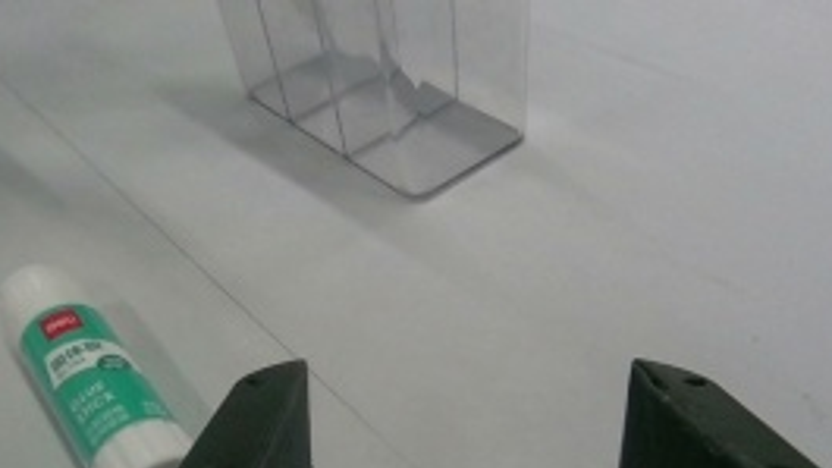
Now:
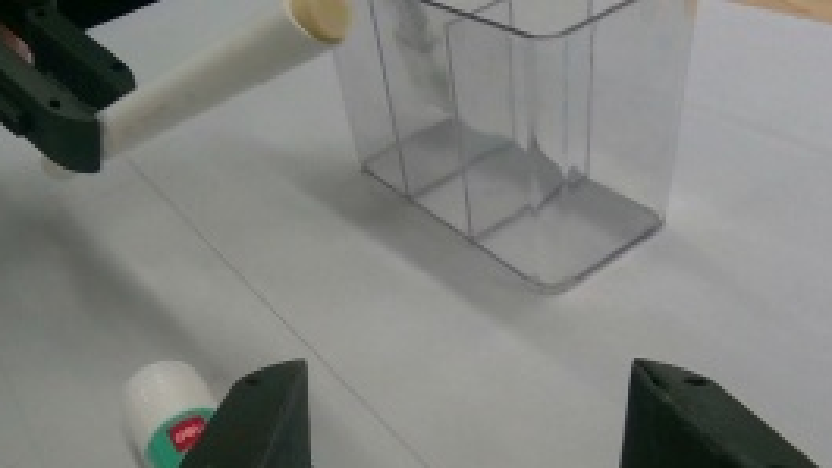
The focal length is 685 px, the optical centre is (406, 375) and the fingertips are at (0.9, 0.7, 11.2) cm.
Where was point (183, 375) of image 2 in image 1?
[59, 278]
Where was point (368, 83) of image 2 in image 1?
[246, 13]
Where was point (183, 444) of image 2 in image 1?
[54, 334]
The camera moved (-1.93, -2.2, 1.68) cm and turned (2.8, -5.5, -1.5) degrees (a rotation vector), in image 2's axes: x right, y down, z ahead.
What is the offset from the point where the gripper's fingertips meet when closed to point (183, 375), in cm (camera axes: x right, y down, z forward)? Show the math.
Match in image 1: (59, 278)
Lens distortion: small
Without the rotation = (59, 278) rotated by (-2.8, 5.5, 1.5) degrees = (142, 308)
Shift in y = 308 - 375 = -67 px
Pixels from centre = 308 - 375 = -67 px
Depth = (focal length * move down - pixels from centre * move ahead) / shift = (685 * (-2.2) - (-67) * 1.68) / (-67) = (-1507 - (-112.56)) / (-67) = -1394.44 / (-67) = 20.8 cm
Right of the camera = (x - centre x) * depth / focal length = (183 - 406) * 20.8 / 685 = -6.8 cm
Down from the camera = (y - centre y) * depth / focal length = (375 - 375) * 20.8 / 685 = 0.0 cm
Offset = (right, down, depth) - fingertips = (-6.8, 0.0, 20.8) - (0.9, 0.7, 11.2) = (-7.7, -0.7, 9.6) cm
Between the fingers? no
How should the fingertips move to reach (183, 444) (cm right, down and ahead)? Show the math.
Match in image 1: (54, 334)
Lens distortion: small
Without the rotation = (54, 334) rotated by (-2.8, 5.5, 1.5) degrees = (135, 361)
Shift in y = 361 - 444 = -83 px
Pixels from centre = 361 - 375 = -14 px
Depth = (focal length * move down - pixels from centre * move ahead) / shift = (685 * (-2.2) - (-14) * 1.68) / (-83) = (-1507 - (-23.52)) / (-83) = -1483.48 / (-83) = 17.9 cm
Right of the camera = (x - centre x) * depth / focal length = (183 - 406) * 17.9 / 685 = -5.8 cm
Down from the camera = (y - centre y) * depth / focal length = (444 - 375) * 17.9 / 685 = 1.8 cm
Offset = (right, down, depth) - fingertips = (-5.8, 1.8, 17.9) - (0.9, 0.7, 11.2) = (-6.7, 1.1, 6.7) cm
Between the fingers? no
